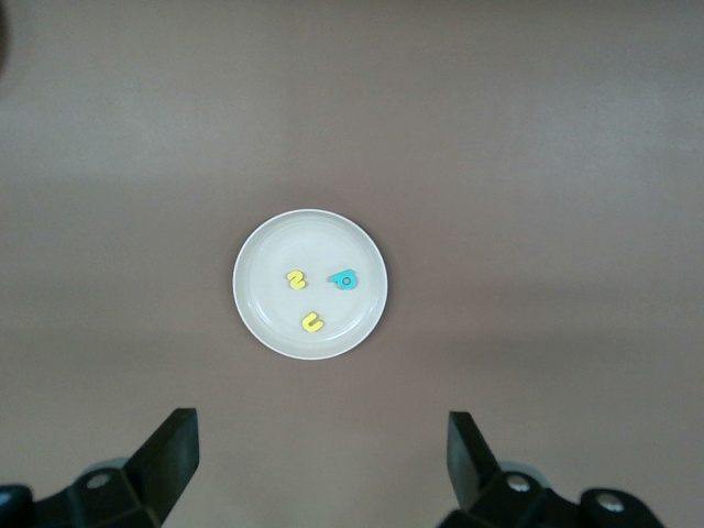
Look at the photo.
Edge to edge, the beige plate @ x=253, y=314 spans 7.9 in.
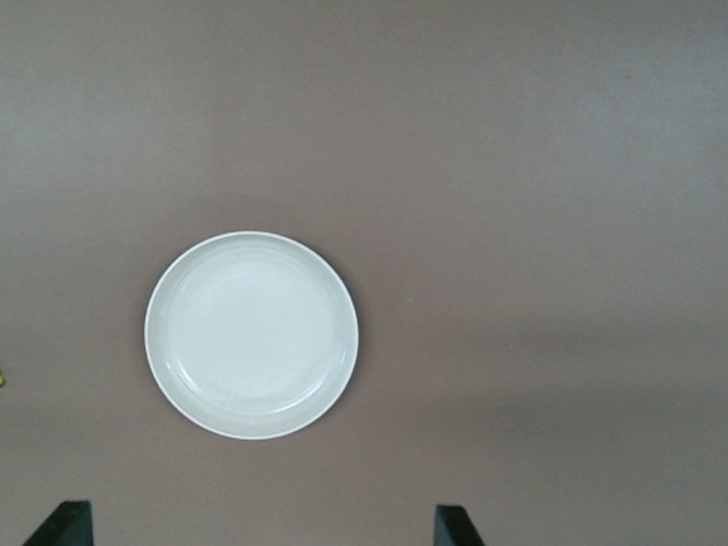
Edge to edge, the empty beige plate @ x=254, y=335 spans 7.9 in.
